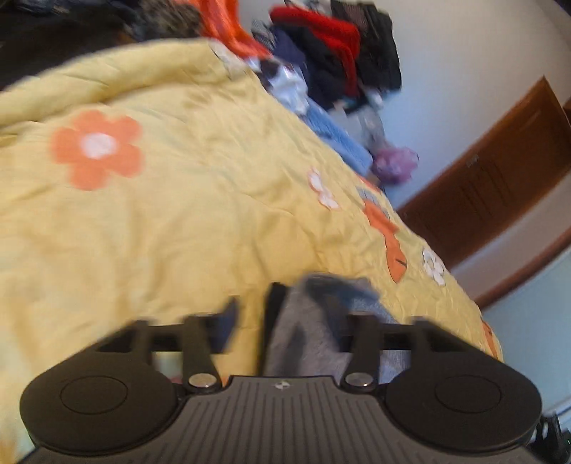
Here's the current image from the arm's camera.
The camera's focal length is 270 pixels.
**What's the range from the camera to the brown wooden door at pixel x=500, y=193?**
68.6 inches or so.

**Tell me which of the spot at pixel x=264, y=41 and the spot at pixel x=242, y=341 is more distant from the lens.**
That's the spot at pixel x=264, y=41.

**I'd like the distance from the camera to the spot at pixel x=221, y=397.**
It's 2.1 inches away.

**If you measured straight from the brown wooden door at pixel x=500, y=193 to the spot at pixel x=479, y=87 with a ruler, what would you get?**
Somewhere around 36.9 inches.

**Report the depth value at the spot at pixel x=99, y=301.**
It's 4.9 inches away.

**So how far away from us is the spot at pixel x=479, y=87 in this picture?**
The spot at pixel x=479, y=87 sits about 55.4 inches away.

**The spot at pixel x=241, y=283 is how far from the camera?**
The depth is 7.8 inches.

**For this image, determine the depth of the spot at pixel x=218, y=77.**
I'd estimate 13.1 inches.

